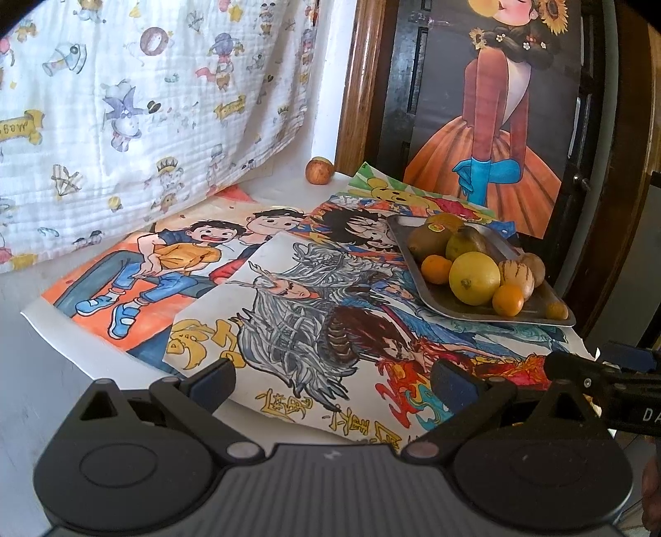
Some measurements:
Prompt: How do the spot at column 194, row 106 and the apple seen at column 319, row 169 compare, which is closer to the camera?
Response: the spot at column 194, row 106

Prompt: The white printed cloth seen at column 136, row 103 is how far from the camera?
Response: approximately 0.217 m

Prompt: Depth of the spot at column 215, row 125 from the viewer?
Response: approximately 0.343 m

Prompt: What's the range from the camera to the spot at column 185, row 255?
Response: approximately 0.301 m

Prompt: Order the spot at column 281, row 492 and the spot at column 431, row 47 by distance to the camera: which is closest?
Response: the spot at column 281, row 492

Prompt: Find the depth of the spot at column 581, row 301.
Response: approximately 0.799 m

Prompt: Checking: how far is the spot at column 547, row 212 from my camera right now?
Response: approximately 0.911 m

